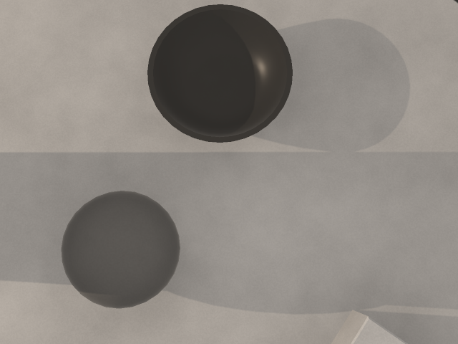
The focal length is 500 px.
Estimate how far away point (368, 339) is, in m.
0.235
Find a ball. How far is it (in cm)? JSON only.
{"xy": [120, 249], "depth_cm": 21.9}
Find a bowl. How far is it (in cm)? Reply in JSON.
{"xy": [220, 73], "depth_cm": 28.8}
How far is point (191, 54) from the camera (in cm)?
28.7
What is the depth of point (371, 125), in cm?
28.6
